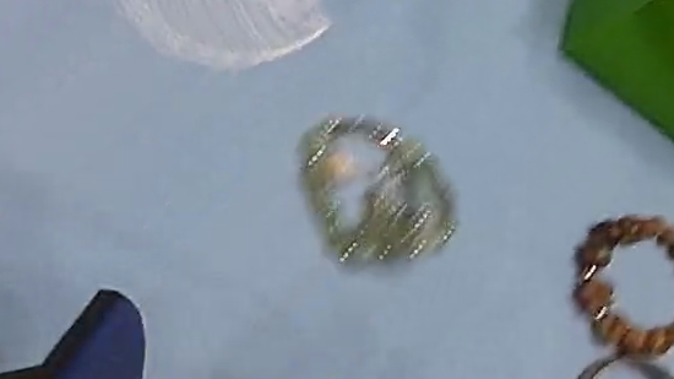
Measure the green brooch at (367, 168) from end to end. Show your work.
Physical span ~ 4.7 cm
Opposite edges: (345, 116), (407, 262)
Span in pixels = sqrt((407 - 345)**2 + (262 - 116)**2) = 159 px
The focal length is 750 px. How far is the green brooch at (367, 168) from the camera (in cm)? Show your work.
Distance from the camera = focal length * physical span / span in pixels = 750 * 4.7 / 159 = 22.2 cm
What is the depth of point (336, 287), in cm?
20.3
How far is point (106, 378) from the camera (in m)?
0.097
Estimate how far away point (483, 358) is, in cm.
22.0
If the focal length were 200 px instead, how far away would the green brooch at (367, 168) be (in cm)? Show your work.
Distance from the camera = focal length * physical span / span in pixels = 200 * 4.7 / 159 = 5.9 cm
